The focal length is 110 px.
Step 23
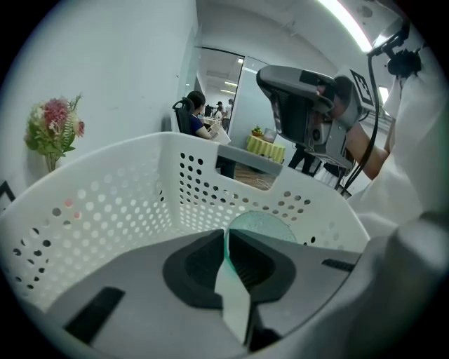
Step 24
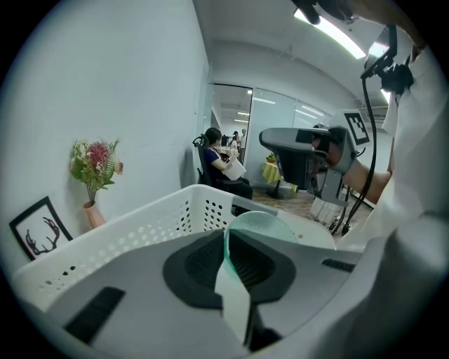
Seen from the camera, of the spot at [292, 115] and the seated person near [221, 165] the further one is the spot at [292, 115].
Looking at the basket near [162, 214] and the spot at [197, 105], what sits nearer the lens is the basket near [162, 214].
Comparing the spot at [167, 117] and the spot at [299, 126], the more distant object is the spot at [299, 126].
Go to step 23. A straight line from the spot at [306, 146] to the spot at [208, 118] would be 3.4 m long.
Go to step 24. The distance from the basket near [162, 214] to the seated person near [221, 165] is 1.1 m.
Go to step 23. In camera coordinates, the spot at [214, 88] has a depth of 2.1 m.
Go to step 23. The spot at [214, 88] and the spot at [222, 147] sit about 3.0 m from each other.
